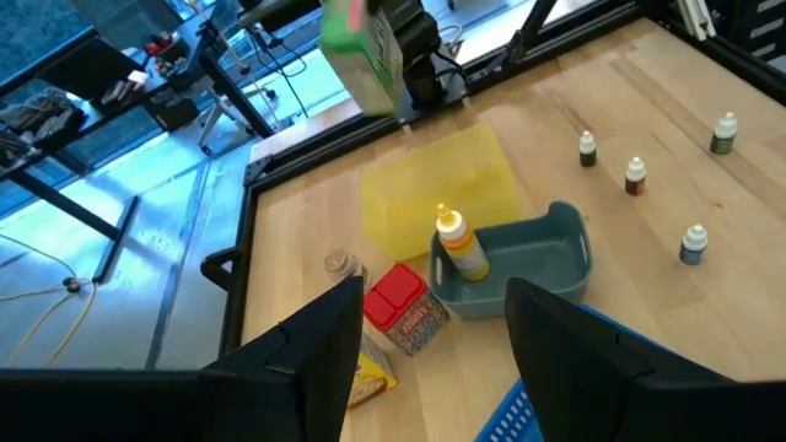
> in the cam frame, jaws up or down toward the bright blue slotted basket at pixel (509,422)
Down.
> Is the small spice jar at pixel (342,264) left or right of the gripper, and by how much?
Left: 7.7 centimeters.
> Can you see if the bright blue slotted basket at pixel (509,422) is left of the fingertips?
Nope.
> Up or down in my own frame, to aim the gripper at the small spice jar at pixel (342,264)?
Down.
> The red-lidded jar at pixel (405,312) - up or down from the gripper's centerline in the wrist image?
Down.
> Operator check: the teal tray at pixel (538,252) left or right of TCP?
Right.
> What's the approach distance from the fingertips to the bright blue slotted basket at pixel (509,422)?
About 15.4 centimeters.
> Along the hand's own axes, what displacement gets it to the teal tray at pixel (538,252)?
Right: 14.7 centimeters / down: 12.4 centimeters / forward: 31.0 centimeters.
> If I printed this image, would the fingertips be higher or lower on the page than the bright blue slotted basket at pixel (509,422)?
Higher.
